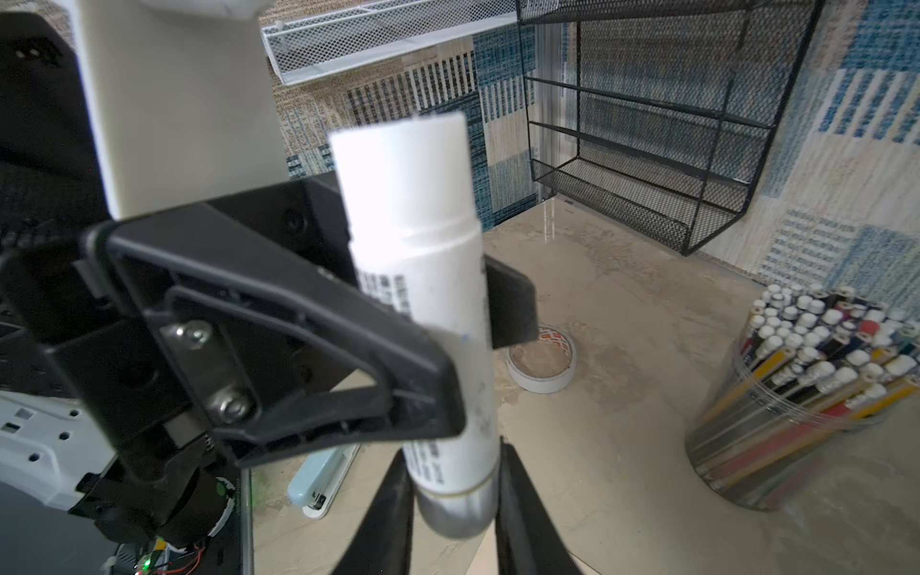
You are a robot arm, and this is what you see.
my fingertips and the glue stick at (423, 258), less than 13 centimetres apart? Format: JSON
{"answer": true}
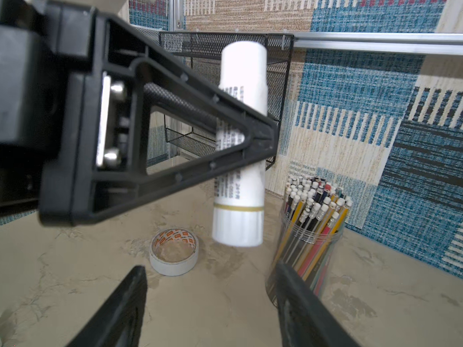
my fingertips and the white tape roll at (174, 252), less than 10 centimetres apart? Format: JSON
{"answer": false}
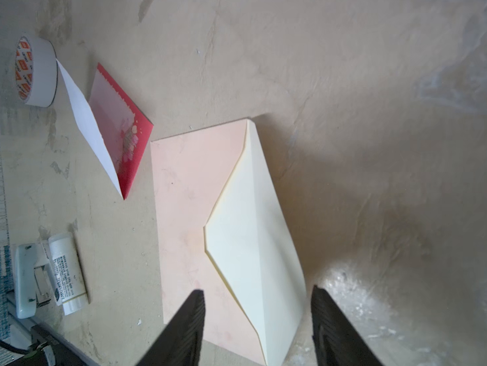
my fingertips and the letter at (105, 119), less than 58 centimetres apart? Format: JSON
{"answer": true}
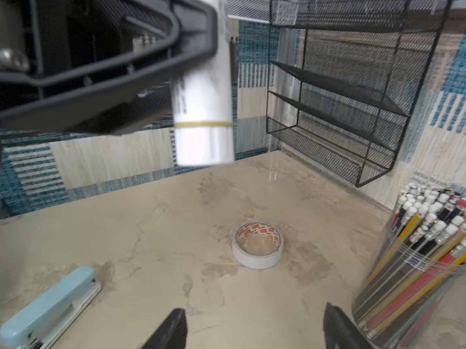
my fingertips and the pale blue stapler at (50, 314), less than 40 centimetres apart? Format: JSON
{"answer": true}
